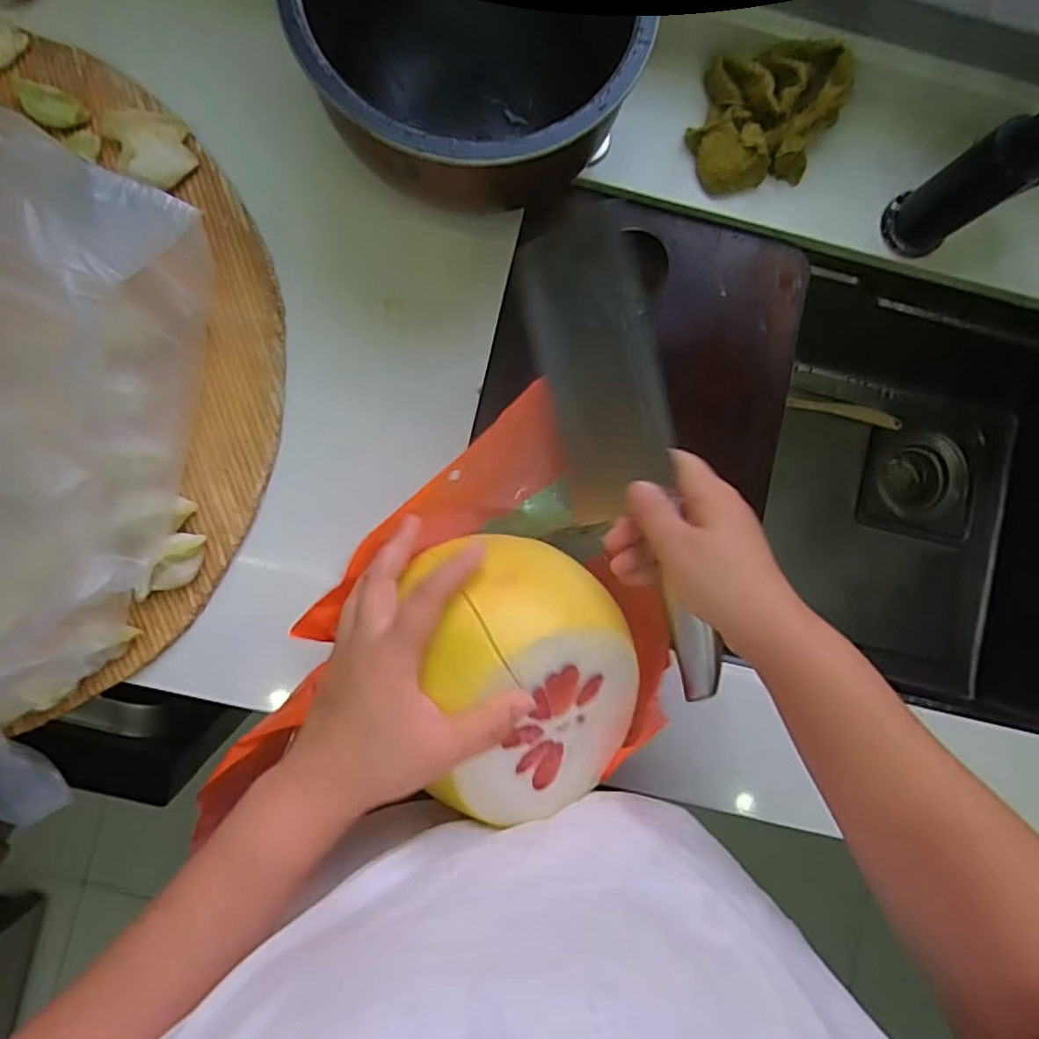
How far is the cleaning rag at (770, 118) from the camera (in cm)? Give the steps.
Edges: (703, 83), (854, 83)
Physical size ≈ 11.9 cm
Size in the image = 854 - 703 = 151 px
Focal length ≈ 650 px
Depth = focal length * physical size / size in the image = 650 * 11.9 / 151 = 51.2 cm
